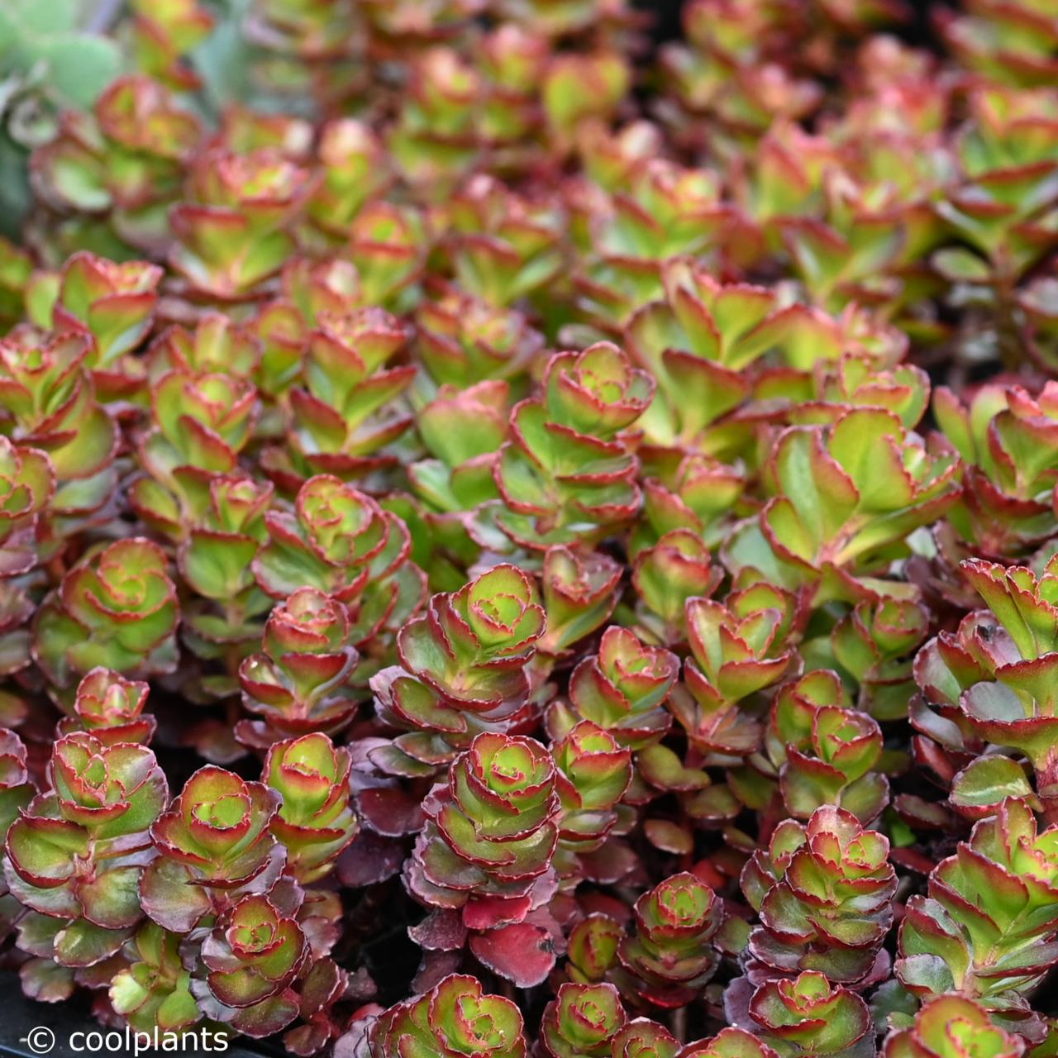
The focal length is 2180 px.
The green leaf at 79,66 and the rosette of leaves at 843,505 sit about 216 millimetres from each other.
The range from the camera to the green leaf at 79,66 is 457 millimetres.
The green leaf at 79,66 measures 17 millimetres across.
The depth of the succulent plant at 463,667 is 302 millimetres.
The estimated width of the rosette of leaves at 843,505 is 34 millimetres.
